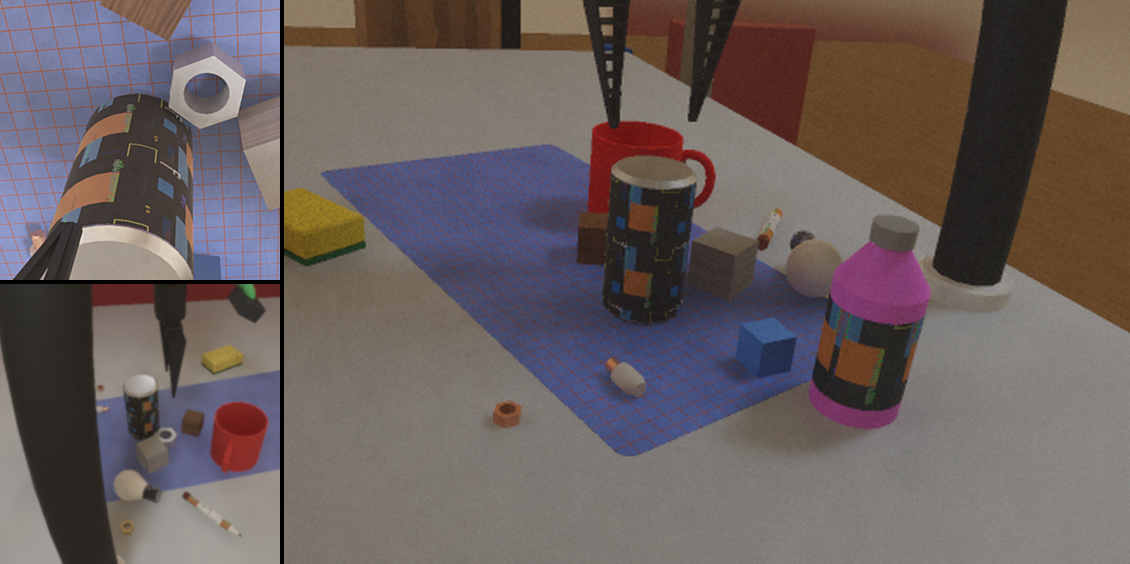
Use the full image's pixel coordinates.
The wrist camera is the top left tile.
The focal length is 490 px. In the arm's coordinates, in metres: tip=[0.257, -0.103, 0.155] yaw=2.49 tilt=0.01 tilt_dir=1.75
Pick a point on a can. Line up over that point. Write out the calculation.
Can: pixel (132, 193)
Going straight down, the gripper lands at: (189, 76)
Gap right in the picture ~ -0.024 m
Gap up in the picture ~ -0.018 m
Picture right, in the arm's axes = (cos(yaw), sin(yaw)) = (cos(2.49), sin(2.49)) = (-0.795, 0.606)
Picture up, in the arm's axes = (-sin(yaw), cos(yaw)) = (-0.606, -0.795)
Move = gap right * picture right + gap up * picture up = -0.024 * (-0.795, 0.606) + (-0.018) * (-0.606, -0.795) = (0.030, 0.000) m
Target = tip + move = (0.257, -0.103) + (0.030, 0.000) = (0.287, -0.103) m
Distance to move = sqrt(0.030**2 + 0.000**2) = 0.030 m
Lined up before the move (within 0.02 m)? 0.030 >= 0.02, so no
